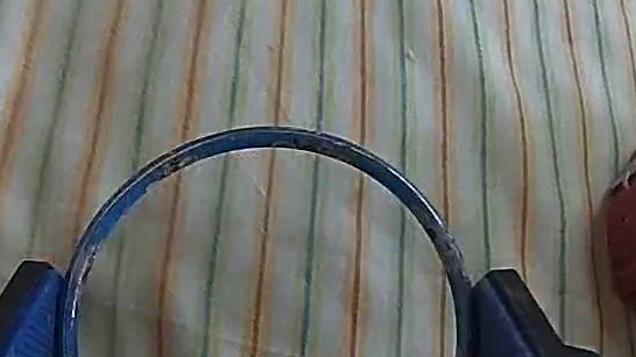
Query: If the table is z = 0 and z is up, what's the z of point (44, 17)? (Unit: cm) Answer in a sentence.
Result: It's 0.0 cm up.
